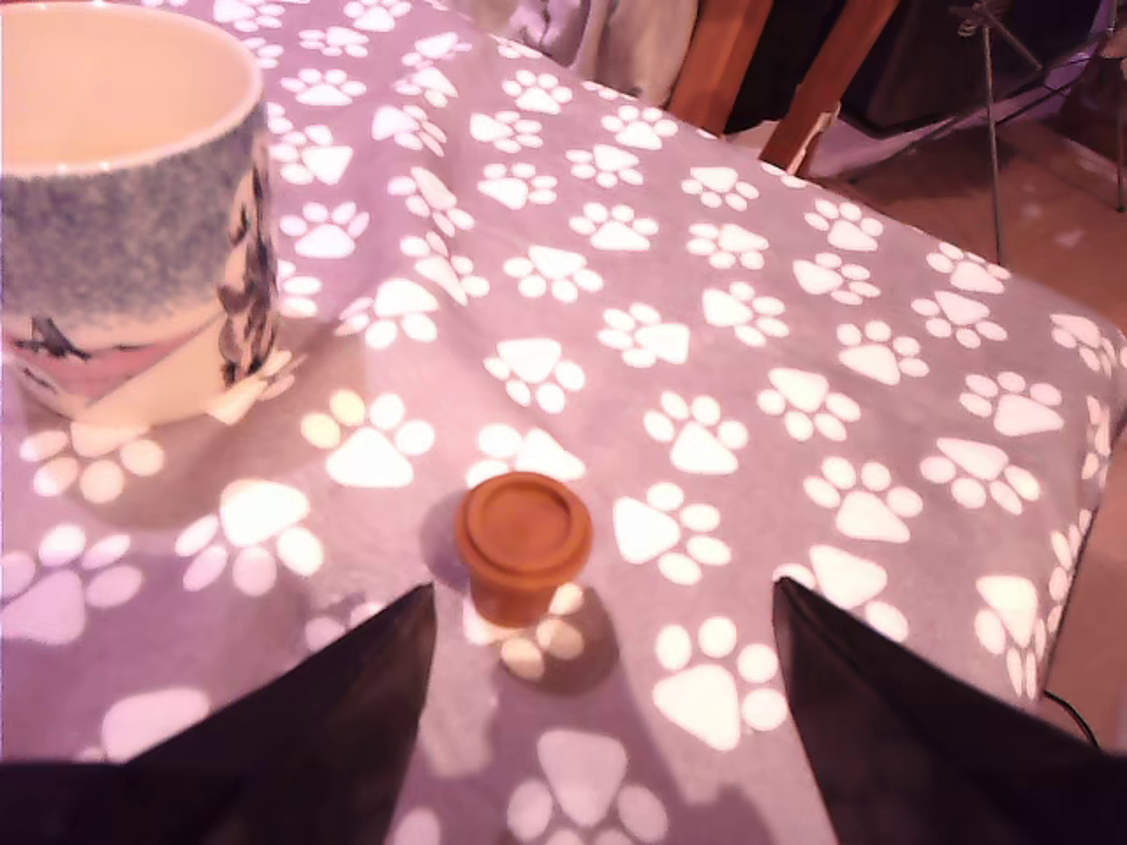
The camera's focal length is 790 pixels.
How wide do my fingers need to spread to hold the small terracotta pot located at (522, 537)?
~2.9 cm
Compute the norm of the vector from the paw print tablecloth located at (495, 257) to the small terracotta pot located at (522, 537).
~14.5 cm
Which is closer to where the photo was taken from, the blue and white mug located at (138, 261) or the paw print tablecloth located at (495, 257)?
the blue and white mug
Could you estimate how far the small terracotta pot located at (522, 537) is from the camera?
~17.0 cm
